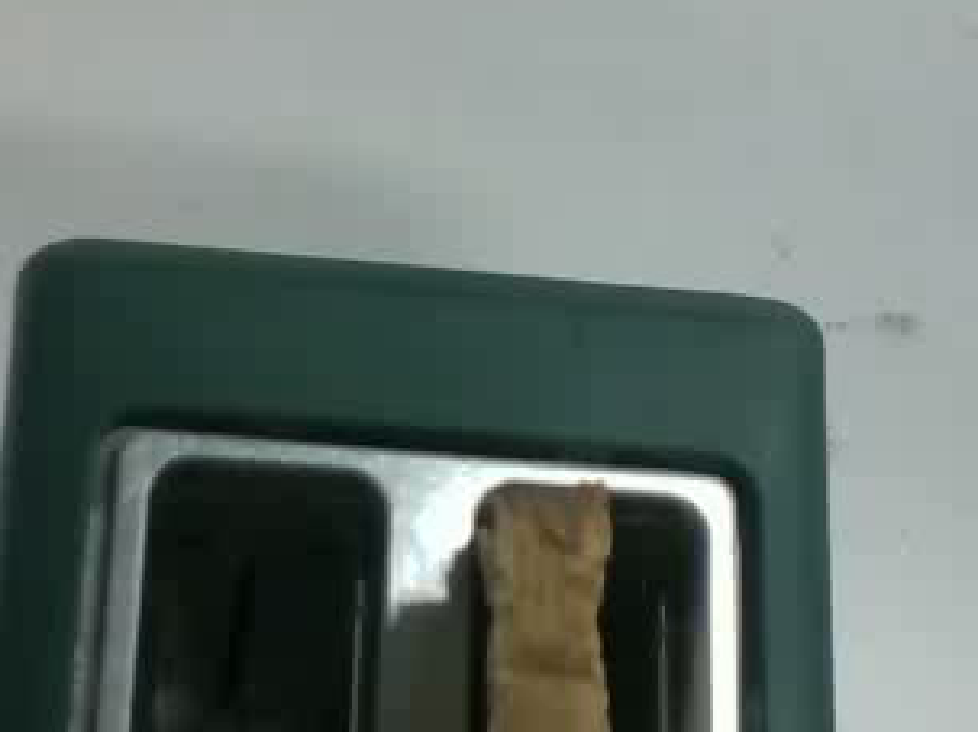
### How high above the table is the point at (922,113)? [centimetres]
0.0 cm

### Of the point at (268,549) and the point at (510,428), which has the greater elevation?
the point at (510,428)

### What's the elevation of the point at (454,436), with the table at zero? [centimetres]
16.9 cm

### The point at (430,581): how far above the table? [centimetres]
16.5 cm

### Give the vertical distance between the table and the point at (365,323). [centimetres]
17.1 cm

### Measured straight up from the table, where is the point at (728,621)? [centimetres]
16.4 cm

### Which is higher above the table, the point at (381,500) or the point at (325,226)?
the point at (381,500)

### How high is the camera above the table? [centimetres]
43.6 cm

